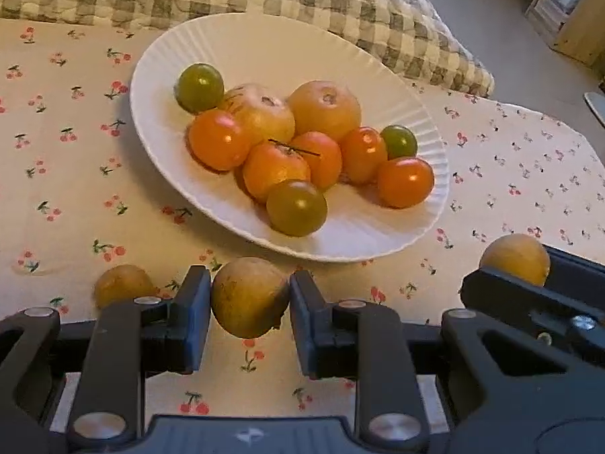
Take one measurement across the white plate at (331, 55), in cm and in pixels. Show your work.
True size ≈ 21.0 cm
Edges: (145, 50), (434, 223)
Size in the image = √((434 − 145)² + (223 − 50)²) = 337 px
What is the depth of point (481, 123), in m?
0.460
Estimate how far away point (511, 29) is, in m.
1.727
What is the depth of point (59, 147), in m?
0.296
